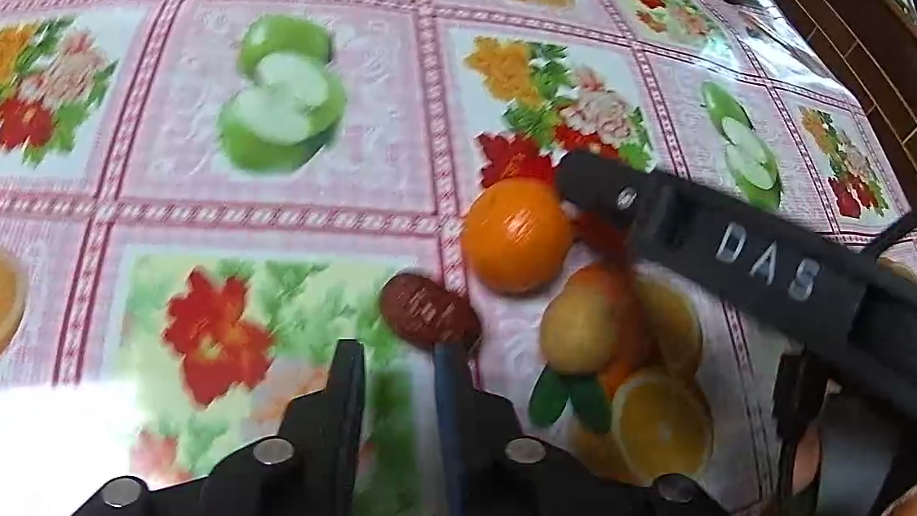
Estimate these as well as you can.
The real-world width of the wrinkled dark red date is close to 1.9 cm.
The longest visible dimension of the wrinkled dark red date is 3.3 cm.
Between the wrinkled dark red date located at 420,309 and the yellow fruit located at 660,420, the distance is 9.6 cm.
